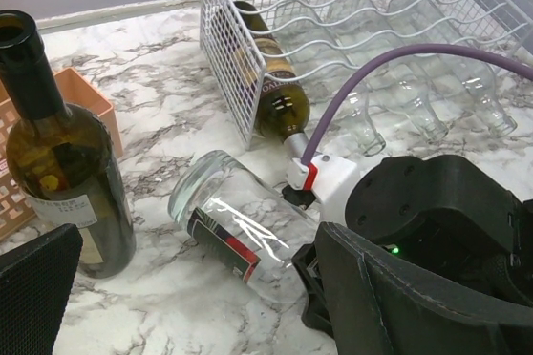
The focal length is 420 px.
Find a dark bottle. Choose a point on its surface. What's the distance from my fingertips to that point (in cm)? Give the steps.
Where the fingertips would meet: pixel (197, 232), depth ≈ 14.9 cm
Dark bottle: pixel (63, 165), depth ≈ 27.1 cm
Forward = object depth - fingertip depth = 27.1 - 14.9 = 12.2 cm
Right of the fingertips ≈ -9.4 cm
Down from the fingertips ≈ -2.8 cm
Distance = sqrt(forward^2 + right^2 + down^2) = sqrt(12.2^2 + (-9.4)^2 + (-2.8)^2) = 15.7 cm
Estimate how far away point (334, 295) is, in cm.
13.0
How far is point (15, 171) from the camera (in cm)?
27.7
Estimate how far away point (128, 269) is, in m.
0.442
